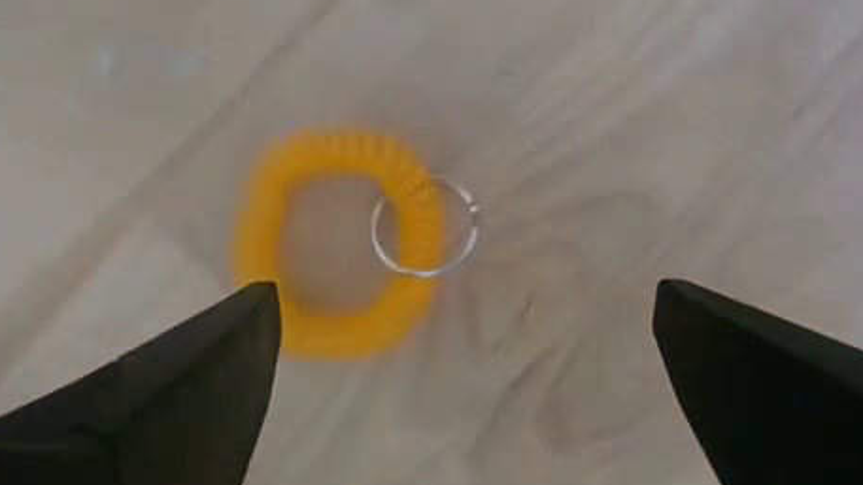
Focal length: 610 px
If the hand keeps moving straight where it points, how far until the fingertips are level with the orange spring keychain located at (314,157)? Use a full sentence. In the gripper's forward direction, the gap from the tips to the orange spring keychain located at (314,157) measures 3.9 cm.
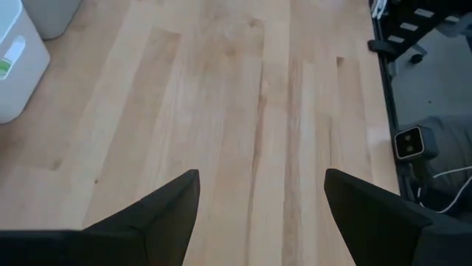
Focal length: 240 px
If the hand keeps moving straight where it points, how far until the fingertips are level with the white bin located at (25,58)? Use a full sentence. In the gripper's forward direction, the gap from the tips to the white bin located at (25,58) measures 19.7 cm.
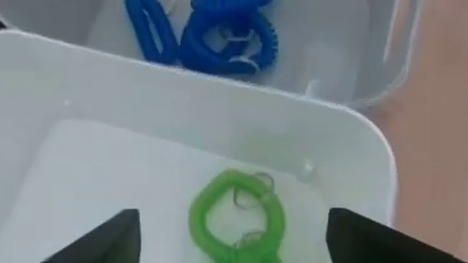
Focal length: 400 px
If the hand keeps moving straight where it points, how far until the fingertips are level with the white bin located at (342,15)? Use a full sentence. In the gripper's forward direction, the gap from the tips to the white bin located at (342,15) measures 16.2 cm.
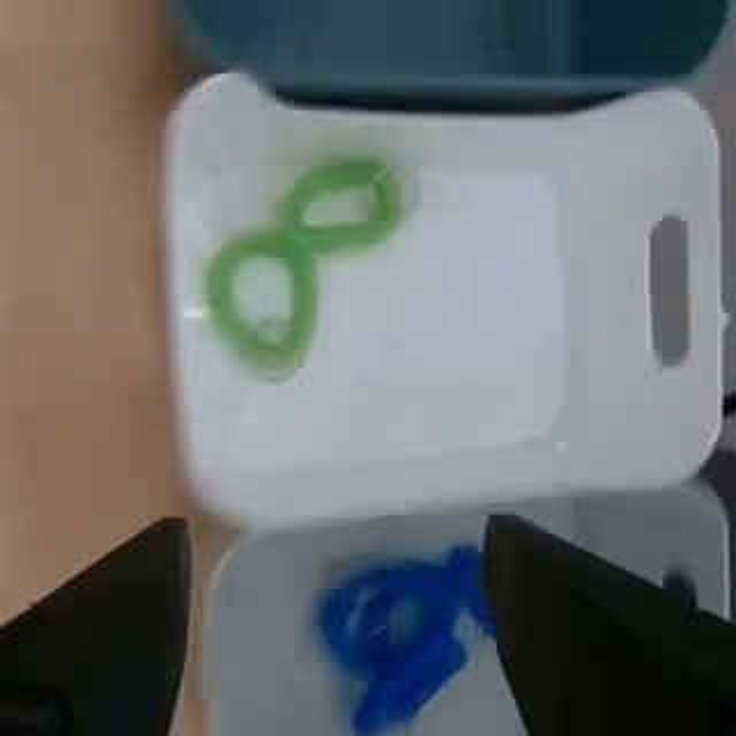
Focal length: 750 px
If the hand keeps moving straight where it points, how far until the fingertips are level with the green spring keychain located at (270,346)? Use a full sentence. In the gripper's forward direction, the gap from the tips to the green spring keychain located at (270,346) measures 19.4 cm.
